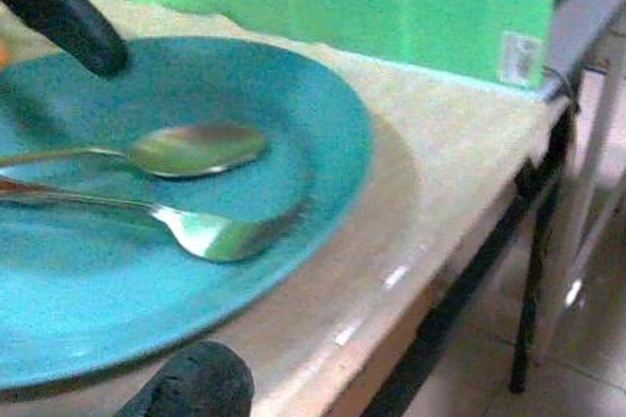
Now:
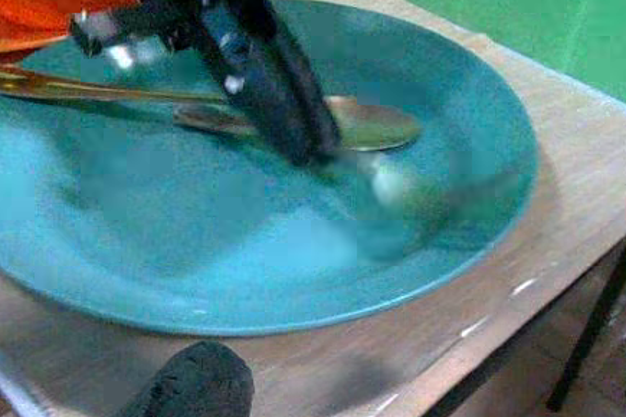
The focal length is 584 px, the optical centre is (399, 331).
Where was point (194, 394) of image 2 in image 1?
on the gripper
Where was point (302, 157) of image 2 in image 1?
moved
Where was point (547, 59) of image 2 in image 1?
[388, 54]
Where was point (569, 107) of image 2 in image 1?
[417, 93]
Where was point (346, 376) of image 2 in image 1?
hidden
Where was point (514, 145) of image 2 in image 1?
[356, 141]
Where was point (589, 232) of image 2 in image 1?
[454, 207]
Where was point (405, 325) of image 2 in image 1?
[278, 345]
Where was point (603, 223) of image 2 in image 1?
[467, 196]
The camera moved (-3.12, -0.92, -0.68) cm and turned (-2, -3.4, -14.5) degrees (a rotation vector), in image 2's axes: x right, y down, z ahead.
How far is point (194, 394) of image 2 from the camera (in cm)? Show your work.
Same point in image 1: it moves with the camera, so can't triangulate
Depth by eye ≈ 8.2 cm
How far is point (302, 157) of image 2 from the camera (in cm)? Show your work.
Same point in image 1: it moved, so can't triangulate
Depth by eye ≈ 25.1 cm
